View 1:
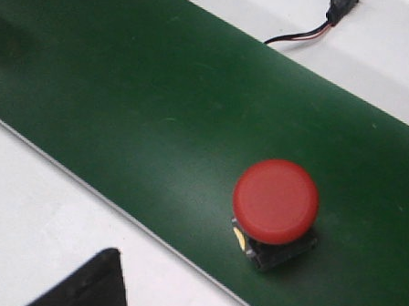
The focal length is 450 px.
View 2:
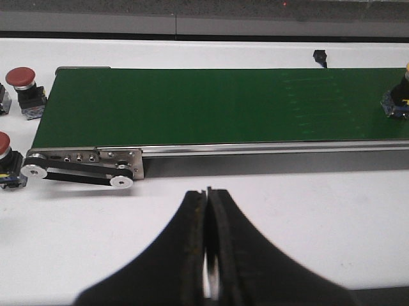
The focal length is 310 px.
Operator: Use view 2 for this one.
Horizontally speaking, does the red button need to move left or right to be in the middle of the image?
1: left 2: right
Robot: 2
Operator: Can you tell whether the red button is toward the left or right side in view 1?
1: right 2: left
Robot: 1
